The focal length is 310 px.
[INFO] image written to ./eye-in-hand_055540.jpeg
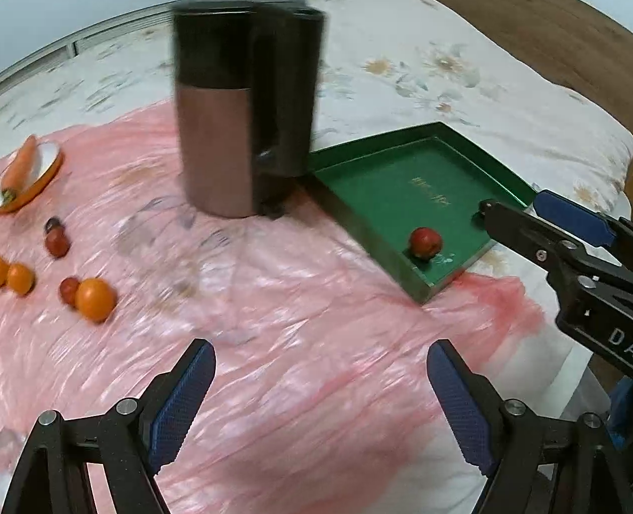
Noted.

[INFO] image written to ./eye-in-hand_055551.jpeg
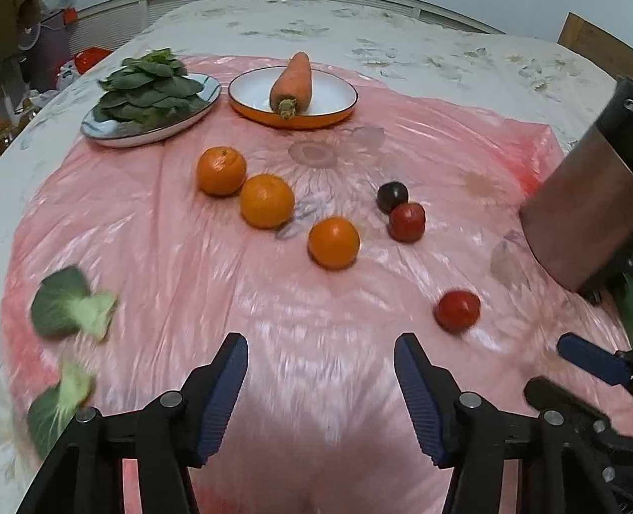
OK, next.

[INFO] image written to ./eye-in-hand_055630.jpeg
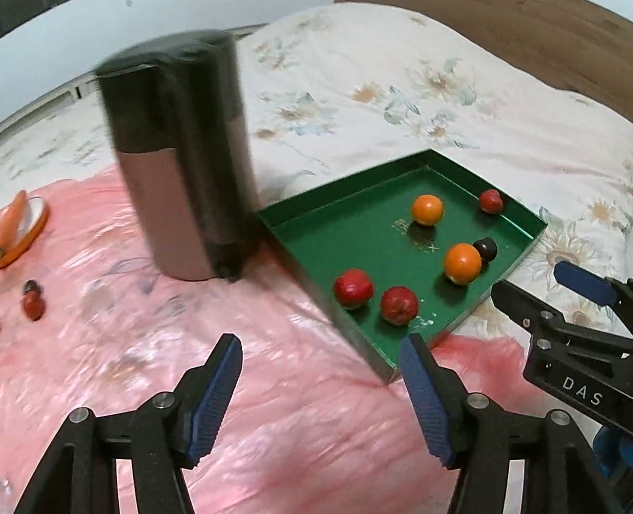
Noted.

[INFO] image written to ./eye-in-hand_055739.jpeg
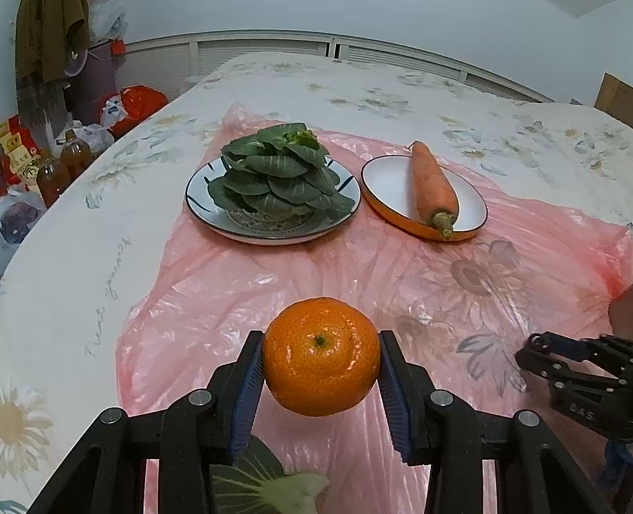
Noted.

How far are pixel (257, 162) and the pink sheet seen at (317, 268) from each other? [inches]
Roughly 4.1 in.
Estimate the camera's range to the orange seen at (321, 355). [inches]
Looks like 3.7 in.
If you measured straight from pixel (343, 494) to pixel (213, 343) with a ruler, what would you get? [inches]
It comes to 5.2 in.
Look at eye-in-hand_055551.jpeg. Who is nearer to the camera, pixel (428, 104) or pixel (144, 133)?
Pixel (144, 133), by the look of it.
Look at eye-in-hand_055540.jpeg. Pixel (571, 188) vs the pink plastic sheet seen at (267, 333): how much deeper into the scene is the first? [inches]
Looks like 7.5 in.
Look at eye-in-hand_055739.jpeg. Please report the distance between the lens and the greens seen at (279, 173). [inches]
The greens seen at (279, 173) sit about 9.8 in away.
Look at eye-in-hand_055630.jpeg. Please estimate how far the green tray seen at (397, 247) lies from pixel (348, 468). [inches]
My estimate is 9.1 in.
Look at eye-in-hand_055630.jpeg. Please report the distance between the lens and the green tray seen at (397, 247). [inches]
13.0 in, roughly.
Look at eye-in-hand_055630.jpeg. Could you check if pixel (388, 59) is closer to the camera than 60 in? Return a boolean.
True
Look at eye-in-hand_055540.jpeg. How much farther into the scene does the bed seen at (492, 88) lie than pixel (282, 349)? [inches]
Estimated 14.4 in.
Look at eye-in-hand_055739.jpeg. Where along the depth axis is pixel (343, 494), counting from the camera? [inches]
Depth: 5.5 in.
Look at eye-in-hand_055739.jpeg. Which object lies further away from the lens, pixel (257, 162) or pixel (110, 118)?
Pixel (110, 118).
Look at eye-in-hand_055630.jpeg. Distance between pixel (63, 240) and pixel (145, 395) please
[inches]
About 11.8 in apart.
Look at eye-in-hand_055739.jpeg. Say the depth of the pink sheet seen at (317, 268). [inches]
Approximately 10.5 in.
